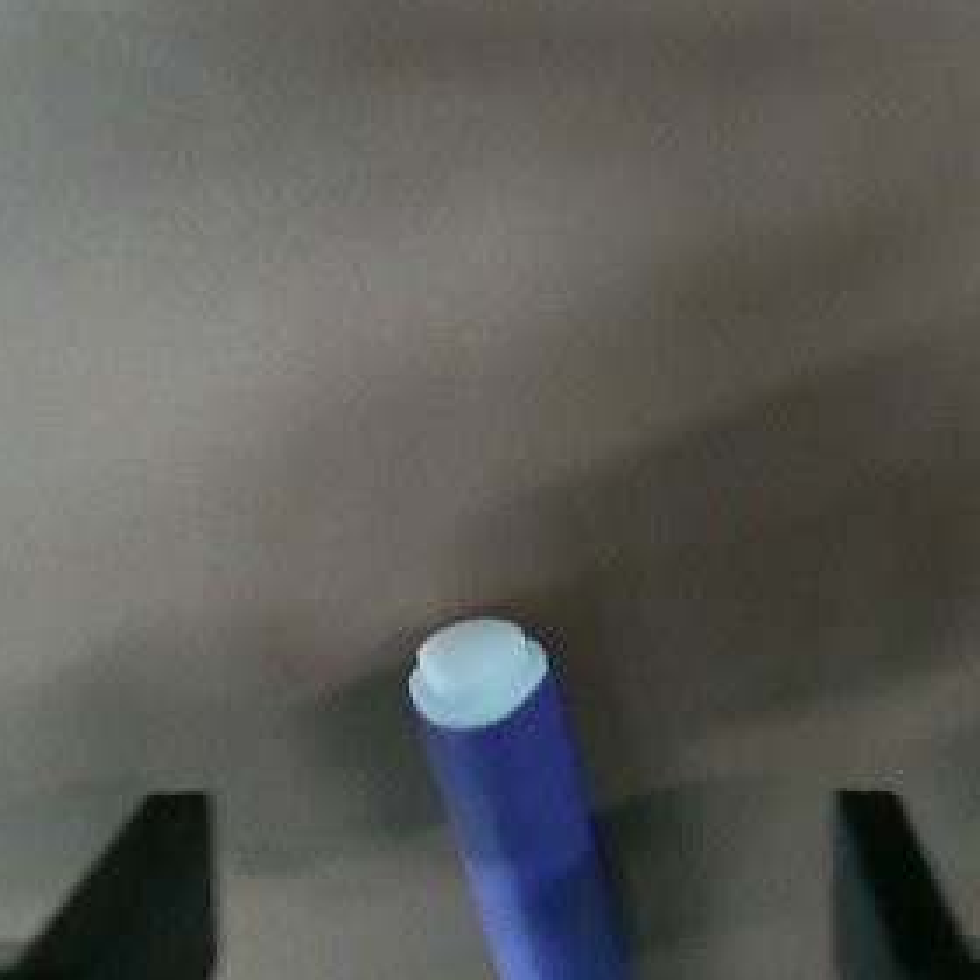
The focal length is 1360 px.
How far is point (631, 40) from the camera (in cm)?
12.6
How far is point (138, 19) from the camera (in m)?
0.124
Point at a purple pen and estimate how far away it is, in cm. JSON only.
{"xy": [547, 897], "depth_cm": 15.1}
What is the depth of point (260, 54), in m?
0.126
